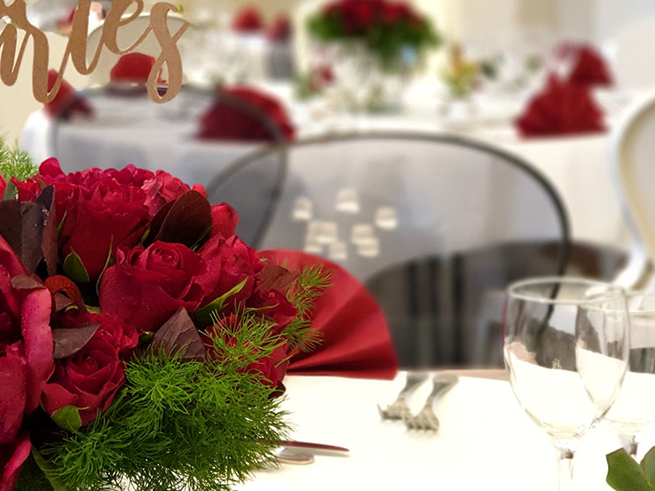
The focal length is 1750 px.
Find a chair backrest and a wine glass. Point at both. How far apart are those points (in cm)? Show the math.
Chair backrest: pixel (411, 228), depth ≈ 201.6 cm
Wine glass: pixel (648, 364), depth ≈ 123.4 cm
Difference across the image ≈ 10.3 cm
Depth difference = 201.6 - 123.4 = 78.2 cm
Distance = √(difference across the image² + depth difference²) = √(10.3² + 78.2²) = 78.9 cm
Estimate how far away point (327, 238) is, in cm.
195.0
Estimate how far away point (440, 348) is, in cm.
210.9
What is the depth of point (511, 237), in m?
2.016
